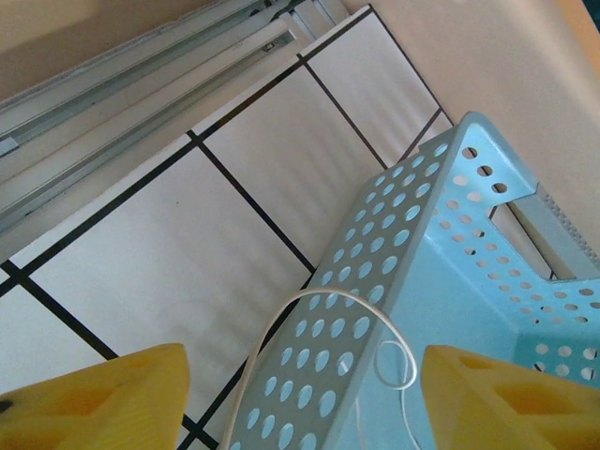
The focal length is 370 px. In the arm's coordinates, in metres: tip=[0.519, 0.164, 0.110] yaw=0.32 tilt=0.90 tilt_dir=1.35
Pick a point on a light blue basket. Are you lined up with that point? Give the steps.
Light blue basket: pixel (504, 311)
Spot straight below the gripper: (188, 346)
Offset right in the image ≈ 0.244 m
Offset up in the image ≈ 0.022 m
Image right, in the arm's axes = (cos(yaw), sin(yaw)) = (cos(0.32), sin(0.32)) = (0.949, 0.315)
Image up, in the arm's axes = (-sin(yaw), cos(yaw)) = (-0.315, 0.949)
Move = offset right × image right + offset up × image up = 0.244 × (0.949, 0.315) + 0.022 × (-0.315, 0.949) = (0.225, 0.098) m
Target = tip + move = (0.519, 0.164) + (0.225, 0.098) = (0.744, 0.262) m
Distance to move = √(0.225² + 0.098²) = 0.245 m
Lined up (within 0.02 m)? 0.245 ≥ 0.02, so no
